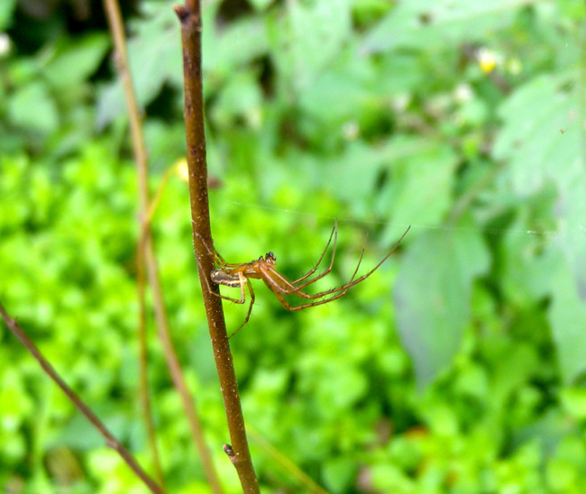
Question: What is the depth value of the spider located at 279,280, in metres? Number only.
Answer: 0.138

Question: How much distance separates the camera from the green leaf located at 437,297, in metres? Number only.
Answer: 0.292

